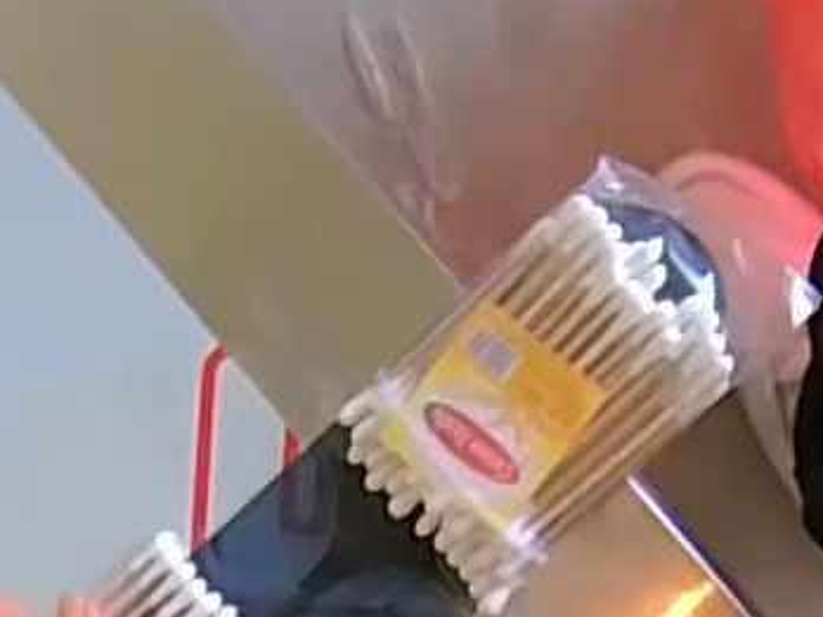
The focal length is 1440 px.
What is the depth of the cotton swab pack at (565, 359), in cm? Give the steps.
Opposite edges: (396, 519), (702, 233)
Physical size ≈ 10.2 cm
Size in pixels = √((702 − 396)² + (519 − 233)²) = 419 px
Distance from the camera = focal length × physical size ÷ size in pixels = 1440 × 10.2 ÷ 419 = 35.1 cm
